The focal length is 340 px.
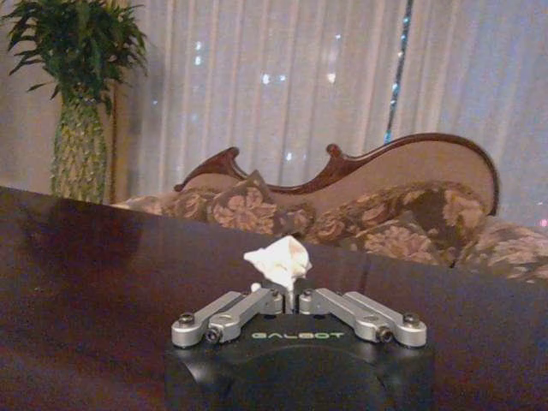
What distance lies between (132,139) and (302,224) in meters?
1.842

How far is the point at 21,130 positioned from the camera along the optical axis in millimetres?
2522

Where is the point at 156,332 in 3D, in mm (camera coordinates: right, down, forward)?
(-100, 110, 291)

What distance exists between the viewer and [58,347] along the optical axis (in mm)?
260

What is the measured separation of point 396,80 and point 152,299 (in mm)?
2307

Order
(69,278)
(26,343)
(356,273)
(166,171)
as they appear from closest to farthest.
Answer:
1. (26,343)
2. (69,278)
3. (356,273)
4. (166,171)

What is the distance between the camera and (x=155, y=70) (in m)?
2.632

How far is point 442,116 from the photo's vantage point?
218.4cm

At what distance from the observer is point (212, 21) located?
245.1cm

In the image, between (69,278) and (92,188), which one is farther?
(92,188)

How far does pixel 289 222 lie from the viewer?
1.580m

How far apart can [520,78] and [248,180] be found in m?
1.812

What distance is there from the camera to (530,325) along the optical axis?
1.262 ft

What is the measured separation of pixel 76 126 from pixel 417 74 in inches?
85.11

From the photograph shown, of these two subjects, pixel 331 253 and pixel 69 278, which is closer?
pixel 69 278

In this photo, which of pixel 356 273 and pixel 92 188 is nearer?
pixel 356 273

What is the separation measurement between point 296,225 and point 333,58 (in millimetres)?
1321

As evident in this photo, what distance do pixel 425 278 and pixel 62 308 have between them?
45.8 cm

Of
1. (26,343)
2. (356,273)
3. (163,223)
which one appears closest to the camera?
(26,343)

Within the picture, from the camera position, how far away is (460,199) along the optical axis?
4.609 ft

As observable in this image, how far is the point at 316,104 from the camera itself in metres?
2.357

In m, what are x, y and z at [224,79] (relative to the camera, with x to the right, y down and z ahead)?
(-0.341, -0.961, 2.498)

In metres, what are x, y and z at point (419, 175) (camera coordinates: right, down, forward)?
(0.722, -0.157, 1.610)
